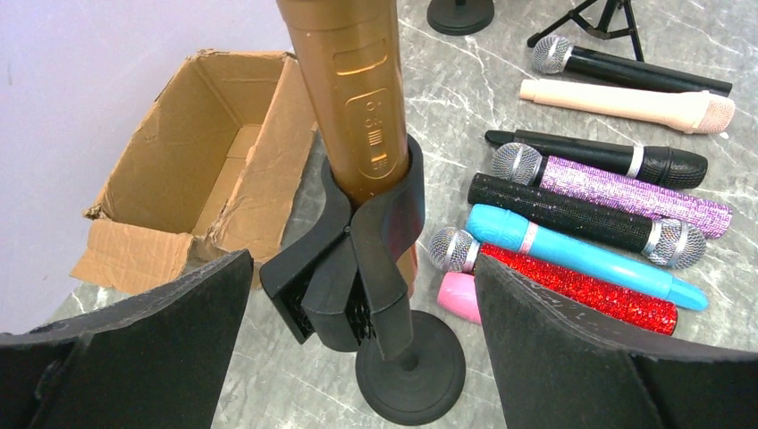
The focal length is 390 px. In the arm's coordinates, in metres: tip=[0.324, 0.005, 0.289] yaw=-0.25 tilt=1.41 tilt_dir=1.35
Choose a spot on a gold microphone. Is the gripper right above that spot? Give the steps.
Gold microphone: at (362, 99)
Where the gripper would land: (362, 262)
Offset right in the picture: about 0.009 m
Offset up in the picture: about 0.039 m
Picture right, in the arm's axes = (cos(yaw), sin(yaw)) = (cos(-0.25), sin(-0.25)) = (0.969, -0.247)
Picture up, in the arm's axes = (-sin(yaw), cos(yaw)) = (0.247, 0.969)
Move = offset right * picture right + offset up * picture up = 0.009 * (0.969, -0.247) + 0.039 * (0.247, 0.969) = (0.018, 0.036) m
Target = tip + move = (0.324, 0.005) + (0.018, 0.036) = (0.342, 0.041) m
Distance to move = sqrt(0.018^2 + 0.036^2) = 0.040 m
Lined up (within 0.02 m)? 0.040 >= 0.02, so no
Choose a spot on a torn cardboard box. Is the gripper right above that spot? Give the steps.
Torn cardboard box: at (206, 171)
Where the gripper would land: (362, 262)
Offset right in the picture: about -0.279 m
Offset up in the picture: about 0.254 m
Picture right, in the arm's axes = (cos(yaw), sin(yaw)) = (cos(-0.25), sin(-0.25)) = (0.969, -0.247)
Picture up, in the arm's axes = (-sin(yaw), cos(yaw)) = (0.247, 0.969)
Move = offset right * picture right + offset up * picture up = -0.279 * (0.969, -0.247) + 0.254 * (0.247, 0.969) = (-0.208, 0.315) m
Target = tip + move = (0.324, 0.005) + (-0.208, 0.315) = (0.116, 0.320) m
Distance to move = sqrt((-0.208)^2 + 0.315^2) = 0.377 m
Lined up (within 0.02 m)? 0.377 >= 0.02, so no
